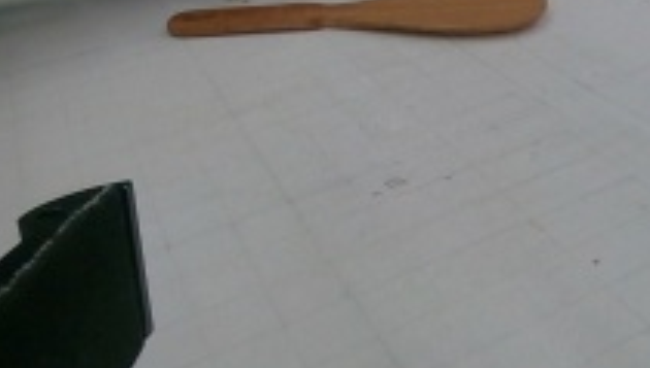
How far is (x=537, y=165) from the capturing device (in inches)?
10.29

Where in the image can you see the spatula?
(388, 7)

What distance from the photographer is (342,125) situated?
0.30 m

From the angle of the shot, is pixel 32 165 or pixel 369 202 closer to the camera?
pixel 369 202

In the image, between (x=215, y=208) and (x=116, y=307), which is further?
(x=215, y=208)

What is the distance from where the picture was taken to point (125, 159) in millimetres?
307

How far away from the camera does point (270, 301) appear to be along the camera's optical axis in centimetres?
22.3

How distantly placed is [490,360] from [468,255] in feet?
0.15

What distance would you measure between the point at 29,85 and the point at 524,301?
0.30m

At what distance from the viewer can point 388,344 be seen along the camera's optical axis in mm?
201

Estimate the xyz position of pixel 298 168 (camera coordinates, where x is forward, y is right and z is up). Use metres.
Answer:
(0.283, -0.010, 0.006)

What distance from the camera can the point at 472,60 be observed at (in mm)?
341

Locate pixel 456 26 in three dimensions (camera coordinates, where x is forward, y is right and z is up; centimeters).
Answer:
(35.7, 7.2, 8.5)

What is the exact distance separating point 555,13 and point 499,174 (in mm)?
159

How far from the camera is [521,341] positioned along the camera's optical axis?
19.4 cm

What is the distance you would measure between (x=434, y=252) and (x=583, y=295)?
51 millimetres

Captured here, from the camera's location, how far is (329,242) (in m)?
0.24

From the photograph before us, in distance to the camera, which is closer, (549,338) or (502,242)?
(549,338)
